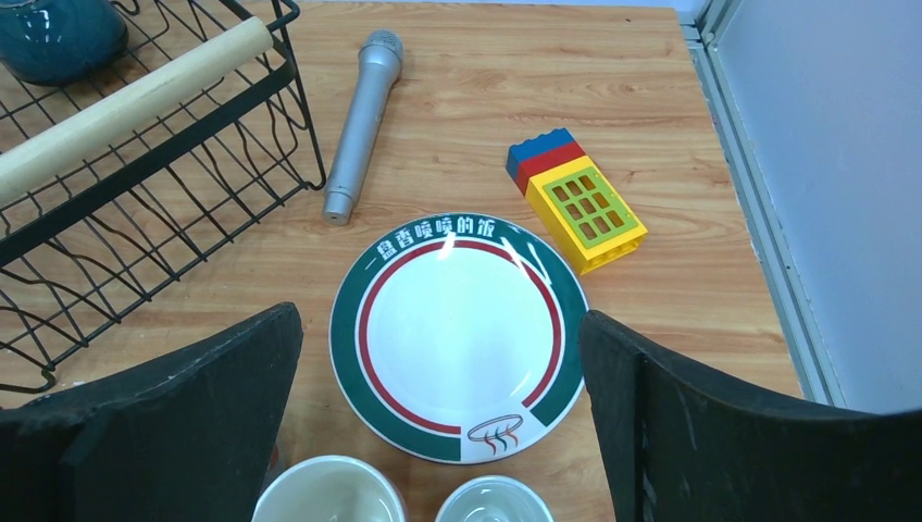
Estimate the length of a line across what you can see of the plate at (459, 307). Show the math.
Physical size ≈ 19.8 cm
Opposite edges: (448, 462), (466, 213)
Apparent size = √((466 - 448)² + (462 - 213)²) = 250 px
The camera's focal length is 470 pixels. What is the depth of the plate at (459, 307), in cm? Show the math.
Depth = focal length · physical size / apparent size = 470 · 19.8 / 250 = 37.2 cm
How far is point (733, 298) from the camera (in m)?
0.409
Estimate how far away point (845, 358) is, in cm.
41.8
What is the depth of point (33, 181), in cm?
22.5
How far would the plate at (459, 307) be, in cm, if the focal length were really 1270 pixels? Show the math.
Depth = focal length · physical size / apparent size = 1270 · 19.8 / 250 = 100.6 cm
